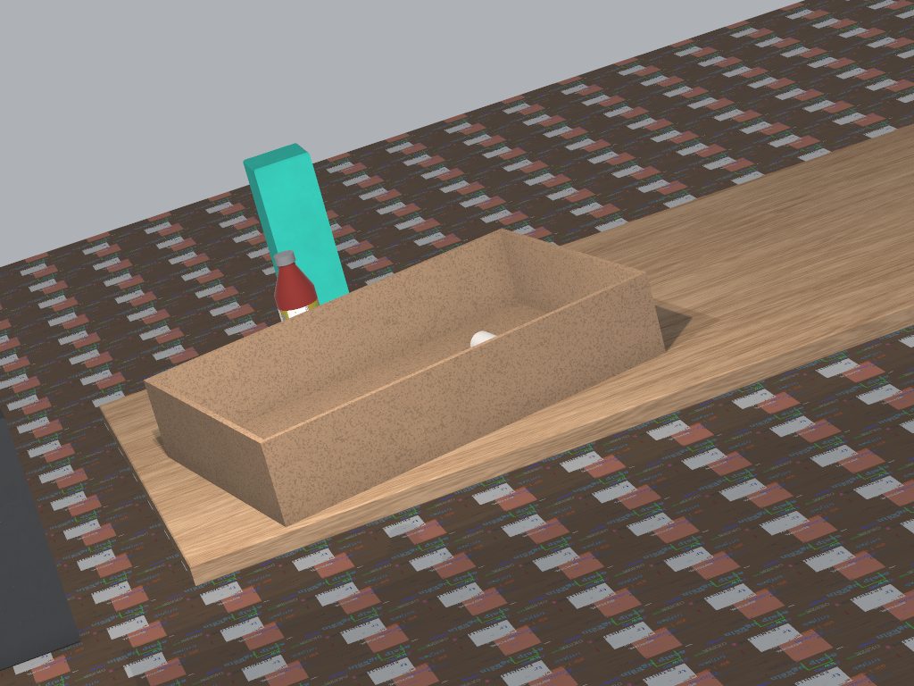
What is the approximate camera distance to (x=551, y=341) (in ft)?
11.146

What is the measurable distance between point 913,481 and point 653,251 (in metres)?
1.209

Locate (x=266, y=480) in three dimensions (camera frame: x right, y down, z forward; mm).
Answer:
(-244, 175, 3254)

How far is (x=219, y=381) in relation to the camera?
360.8 centimetres

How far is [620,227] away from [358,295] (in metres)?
0.549

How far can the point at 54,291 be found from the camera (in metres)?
7.526

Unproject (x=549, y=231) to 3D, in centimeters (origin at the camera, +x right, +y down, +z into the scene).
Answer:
(25.0, -30.0, 686.8)

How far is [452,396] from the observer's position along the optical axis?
3.340 meters

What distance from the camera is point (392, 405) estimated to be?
329.9 centimetres

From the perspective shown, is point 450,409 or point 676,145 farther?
point 676,145

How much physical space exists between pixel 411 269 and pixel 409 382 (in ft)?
1.470

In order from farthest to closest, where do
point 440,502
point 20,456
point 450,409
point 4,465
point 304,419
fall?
point 20,456 → point 440,502 → point 4,465 → point 304,419 → point 450,409

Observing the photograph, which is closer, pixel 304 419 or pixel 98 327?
pixel 304 419

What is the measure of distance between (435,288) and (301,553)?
5.425ft

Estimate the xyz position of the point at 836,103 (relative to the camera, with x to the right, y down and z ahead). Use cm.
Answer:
(109.1, -68.8, 730.0)

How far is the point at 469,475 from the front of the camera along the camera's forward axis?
3300mm

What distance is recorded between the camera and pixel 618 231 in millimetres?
4025

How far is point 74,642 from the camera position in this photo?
5151 mm

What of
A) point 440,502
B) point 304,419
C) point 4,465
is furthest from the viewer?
point 440,502

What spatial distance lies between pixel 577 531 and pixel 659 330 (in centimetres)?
161.8

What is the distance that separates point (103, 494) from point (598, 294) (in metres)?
2.703

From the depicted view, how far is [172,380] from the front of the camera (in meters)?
3.573
